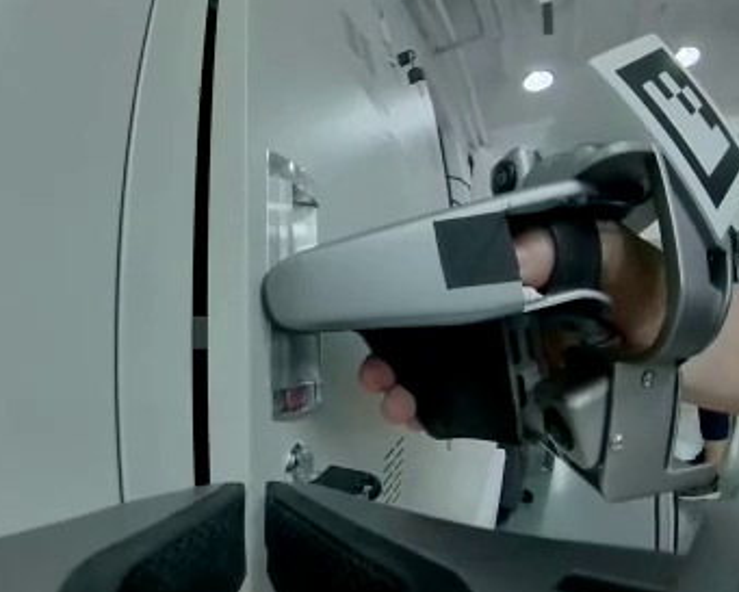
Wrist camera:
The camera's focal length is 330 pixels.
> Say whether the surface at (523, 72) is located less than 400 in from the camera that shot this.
Yes.
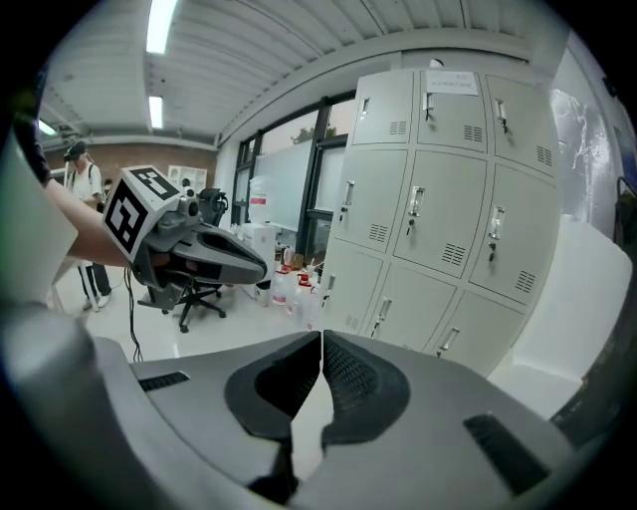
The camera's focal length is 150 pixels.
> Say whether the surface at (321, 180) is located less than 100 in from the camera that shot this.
Yes.
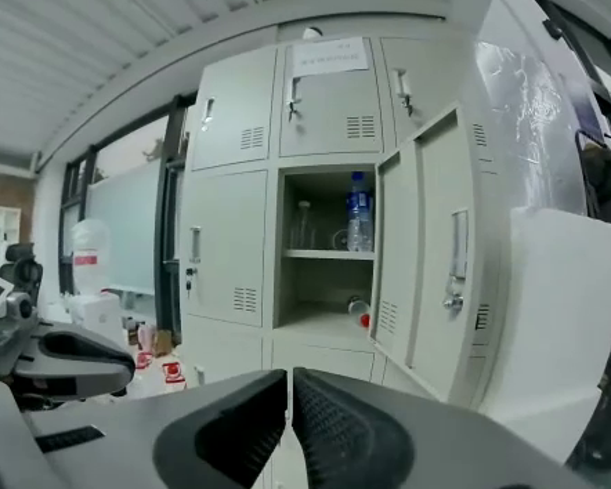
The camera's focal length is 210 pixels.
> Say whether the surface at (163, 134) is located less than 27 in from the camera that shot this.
No.
